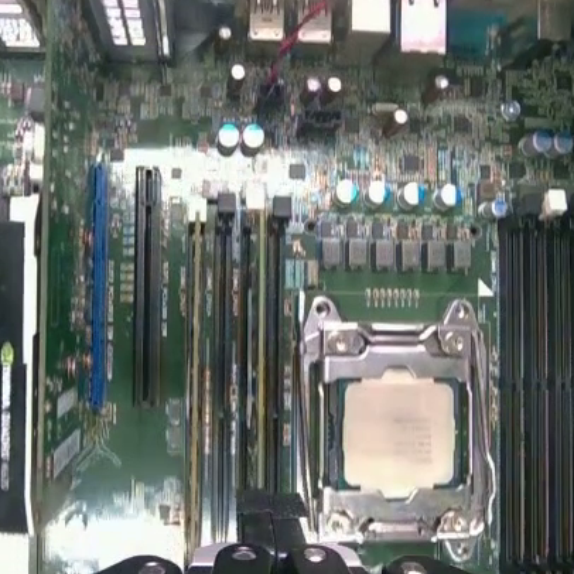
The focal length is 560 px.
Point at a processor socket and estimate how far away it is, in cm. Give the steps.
Position in the image: (396, 467)
Edges: (394, 540), (398, 324)
Size in the image = √((398 − 394)² + (540 − 324)²) = 216 px
Physical size ≈ 8.3 cm
Distance from the camera = focal length × physical size / size in the image = 560 × 8.3 / 216 = 21.5 cm
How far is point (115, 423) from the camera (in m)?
0.213
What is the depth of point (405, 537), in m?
0.214
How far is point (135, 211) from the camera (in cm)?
21.6
